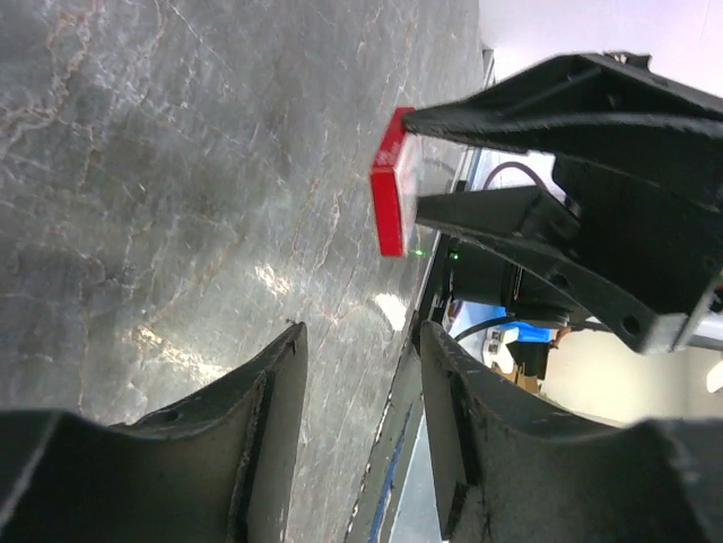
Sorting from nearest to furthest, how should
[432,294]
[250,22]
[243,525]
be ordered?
[243,525], [250,22], [432,294]

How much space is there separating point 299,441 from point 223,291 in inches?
4.46

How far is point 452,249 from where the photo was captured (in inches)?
17.81

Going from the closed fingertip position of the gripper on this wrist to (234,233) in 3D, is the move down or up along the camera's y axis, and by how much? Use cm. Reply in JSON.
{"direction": "up", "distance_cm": 3.4}

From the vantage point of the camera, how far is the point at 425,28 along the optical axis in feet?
1.094

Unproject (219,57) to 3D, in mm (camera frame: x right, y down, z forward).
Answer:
(-51, -74, 152)

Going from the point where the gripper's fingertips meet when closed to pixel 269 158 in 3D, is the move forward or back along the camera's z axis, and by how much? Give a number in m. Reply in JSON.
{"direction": "forward", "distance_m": 0.035}

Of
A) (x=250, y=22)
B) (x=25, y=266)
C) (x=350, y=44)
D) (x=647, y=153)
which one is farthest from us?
(x=350, y=44)

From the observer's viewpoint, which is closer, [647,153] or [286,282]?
[647,153]

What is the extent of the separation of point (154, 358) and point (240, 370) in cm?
6.0

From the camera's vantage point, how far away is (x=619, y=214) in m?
0.179

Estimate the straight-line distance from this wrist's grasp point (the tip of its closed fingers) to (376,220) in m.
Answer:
0.046

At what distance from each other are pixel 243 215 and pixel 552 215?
136 mm

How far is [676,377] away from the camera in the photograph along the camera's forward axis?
340.4 cm

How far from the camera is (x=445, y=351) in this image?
110mm

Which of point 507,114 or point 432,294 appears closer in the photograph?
point 507,114

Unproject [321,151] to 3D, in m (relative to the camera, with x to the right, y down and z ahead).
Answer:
(-0.024, -0.061, 0.221)

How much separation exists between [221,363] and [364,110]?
165 mm

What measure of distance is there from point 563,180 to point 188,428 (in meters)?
0.203

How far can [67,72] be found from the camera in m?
0.107

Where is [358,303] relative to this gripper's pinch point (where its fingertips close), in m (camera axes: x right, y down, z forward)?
(-0.004, 0.001, 0.140)

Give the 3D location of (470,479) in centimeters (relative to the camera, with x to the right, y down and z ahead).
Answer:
(1.6, 3.2, 6.8)

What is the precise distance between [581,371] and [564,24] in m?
3.719

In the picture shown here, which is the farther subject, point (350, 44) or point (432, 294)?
point (432, 294)

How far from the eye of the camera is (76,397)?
0.121 m

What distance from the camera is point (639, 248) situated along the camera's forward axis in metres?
0.171

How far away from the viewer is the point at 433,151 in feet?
1.294
